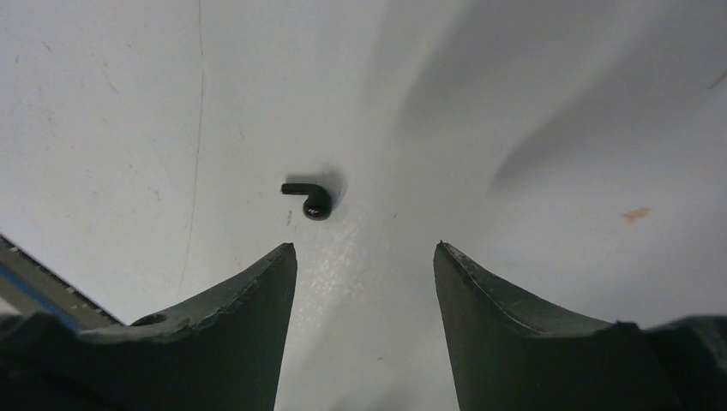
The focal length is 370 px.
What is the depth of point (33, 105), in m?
0.26
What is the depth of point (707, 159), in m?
0.12
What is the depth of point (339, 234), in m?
0.20
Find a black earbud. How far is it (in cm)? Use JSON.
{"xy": [319, 203], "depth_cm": 18.6}
